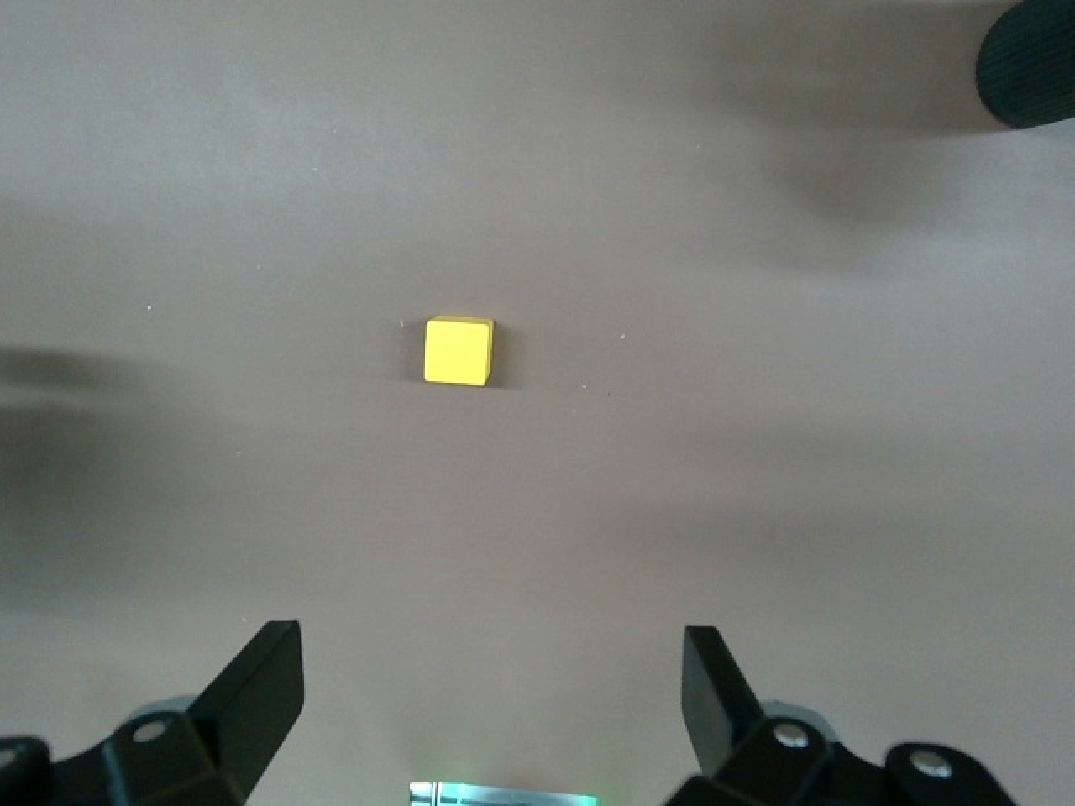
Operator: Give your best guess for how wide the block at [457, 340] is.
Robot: 53 millimetres.
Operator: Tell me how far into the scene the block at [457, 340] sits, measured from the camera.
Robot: 516 millimetres.
